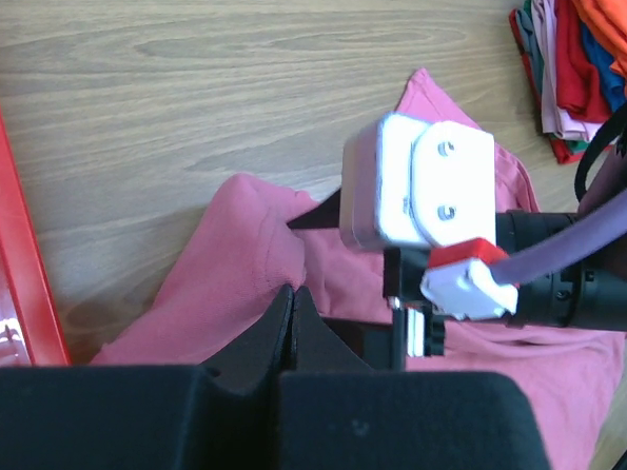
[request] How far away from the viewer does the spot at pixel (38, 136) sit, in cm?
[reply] 25.8 centimetres
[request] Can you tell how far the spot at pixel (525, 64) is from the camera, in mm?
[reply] 555 millimetres
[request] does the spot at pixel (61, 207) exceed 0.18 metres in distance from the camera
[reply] yes
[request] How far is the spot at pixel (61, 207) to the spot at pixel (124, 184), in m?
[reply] 0.041 metres
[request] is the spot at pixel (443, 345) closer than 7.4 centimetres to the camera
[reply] no
